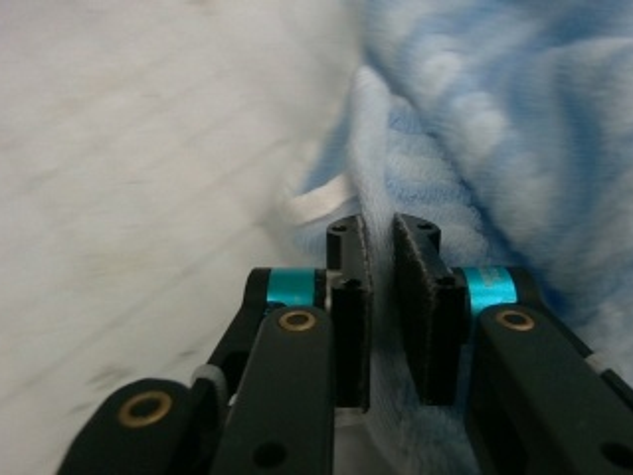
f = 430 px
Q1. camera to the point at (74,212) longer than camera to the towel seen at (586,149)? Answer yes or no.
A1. Yes

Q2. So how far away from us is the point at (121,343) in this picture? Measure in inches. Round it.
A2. 5in

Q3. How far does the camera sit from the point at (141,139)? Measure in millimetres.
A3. 146mm

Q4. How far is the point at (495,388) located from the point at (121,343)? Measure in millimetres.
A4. 95mm

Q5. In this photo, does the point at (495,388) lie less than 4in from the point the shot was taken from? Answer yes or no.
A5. Yes

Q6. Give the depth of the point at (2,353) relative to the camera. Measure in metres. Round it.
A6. 0.12m

